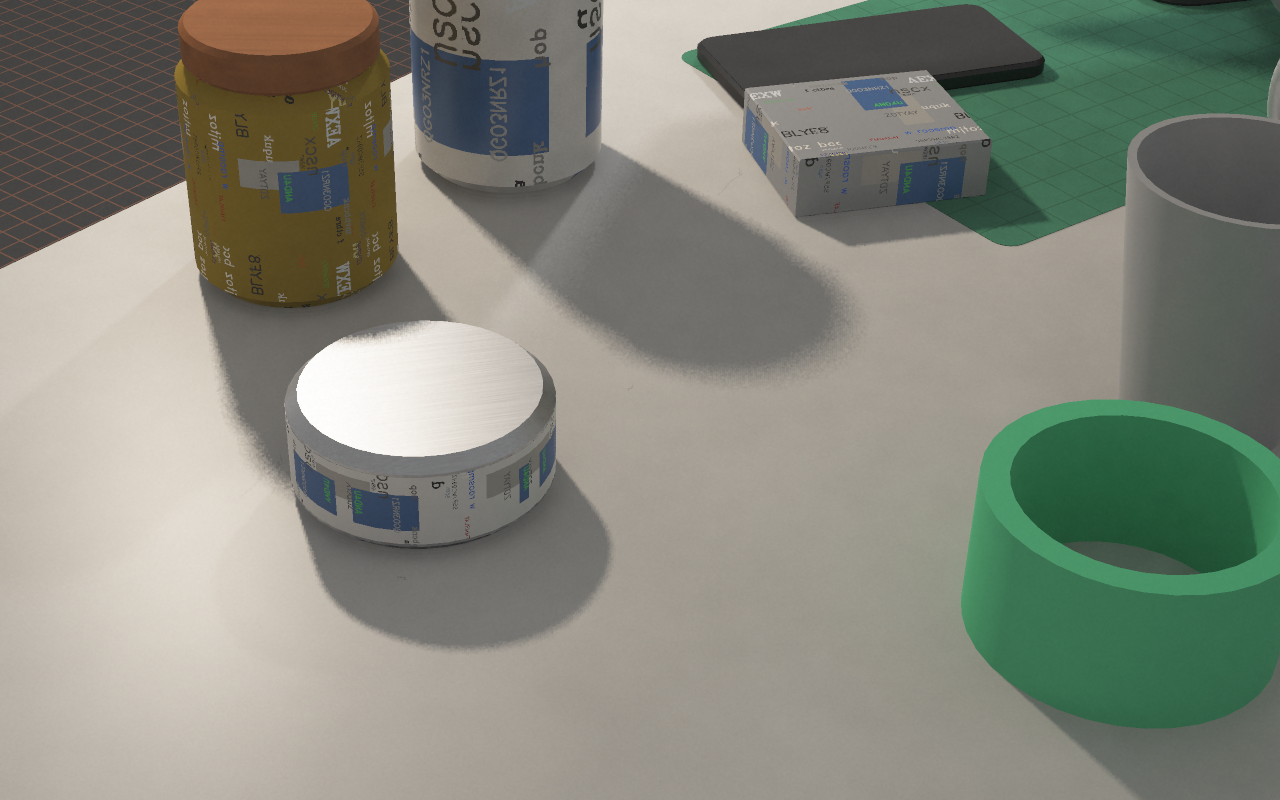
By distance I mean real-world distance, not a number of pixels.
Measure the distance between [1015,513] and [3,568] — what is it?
30.1 centimetres

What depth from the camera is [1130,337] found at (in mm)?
660

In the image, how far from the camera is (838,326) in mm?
730

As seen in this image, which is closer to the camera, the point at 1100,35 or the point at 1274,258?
the point at 1274,258

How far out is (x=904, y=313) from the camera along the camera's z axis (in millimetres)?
739

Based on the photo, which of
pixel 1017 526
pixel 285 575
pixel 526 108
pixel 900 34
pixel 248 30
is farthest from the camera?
pixel 900 34

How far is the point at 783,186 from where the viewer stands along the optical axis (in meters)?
0.80

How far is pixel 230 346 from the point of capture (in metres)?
0.71

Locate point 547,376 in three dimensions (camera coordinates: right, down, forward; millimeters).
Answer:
(-29, -7, 638)

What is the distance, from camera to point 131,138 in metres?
2.64

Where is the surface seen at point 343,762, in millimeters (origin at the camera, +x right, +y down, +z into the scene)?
(-80, 98, 539)

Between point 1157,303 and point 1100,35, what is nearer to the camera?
point 1157,303

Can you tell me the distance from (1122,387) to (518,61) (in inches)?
10.31

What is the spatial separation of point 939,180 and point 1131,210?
17.3 centimetres

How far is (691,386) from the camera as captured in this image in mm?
695

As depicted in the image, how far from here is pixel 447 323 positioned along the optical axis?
659mm

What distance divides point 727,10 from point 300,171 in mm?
335
